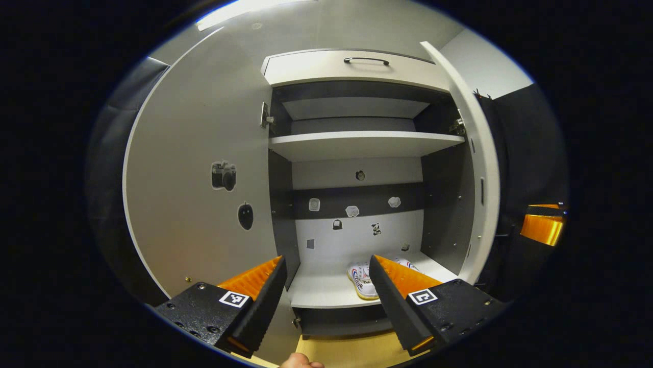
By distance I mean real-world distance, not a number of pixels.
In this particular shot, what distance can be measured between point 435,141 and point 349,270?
489 millimetres

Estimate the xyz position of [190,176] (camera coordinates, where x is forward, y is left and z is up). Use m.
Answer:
(0.111, 0.124, 0.010)

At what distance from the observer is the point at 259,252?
23.7 centimetres

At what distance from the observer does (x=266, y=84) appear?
272 millimetres

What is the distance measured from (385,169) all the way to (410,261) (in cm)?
40.8

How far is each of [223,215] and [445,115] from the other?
22.93 inches

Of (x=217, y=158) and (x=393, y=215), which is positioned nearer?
(x=217, y=158)

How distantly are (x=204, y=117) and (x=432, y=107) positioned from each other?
1.945 feet

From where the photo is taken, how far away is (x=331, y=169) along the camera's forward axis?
22.37 inches

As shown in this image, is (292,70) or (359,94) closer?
(292,70)

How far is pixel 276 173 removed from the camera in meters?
0.393

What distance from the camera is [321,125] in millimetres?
553

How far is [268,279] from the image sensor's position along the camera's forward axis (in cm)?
9.4

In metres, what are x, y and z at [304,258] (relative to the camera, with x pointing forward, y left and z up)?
(0.569, 0.085, -0.315)

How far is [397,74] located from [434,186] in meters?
0.426

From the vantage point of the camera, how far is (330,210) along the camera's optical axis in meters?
0.569

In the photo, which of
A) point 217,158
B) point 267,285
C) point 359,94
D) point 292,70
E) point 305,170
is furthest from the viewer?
point 305,170

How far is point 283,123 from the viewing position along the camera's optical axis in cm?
42.9

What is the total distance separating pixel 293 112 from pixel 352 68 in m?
0.255

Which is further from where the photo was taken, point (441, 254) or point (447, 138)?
point (441, 254)

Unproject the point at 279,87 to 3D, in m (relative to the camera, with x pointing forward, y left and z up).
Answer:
(0.307, 0.109, 0.263)

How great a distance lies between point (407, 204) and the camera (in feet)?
1.883

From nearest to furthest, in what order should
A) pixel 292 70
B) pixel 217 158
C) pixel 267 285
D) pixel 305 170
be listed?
pixel 267 285, pixel 217 158, pixel 292 70, pixel 305 170
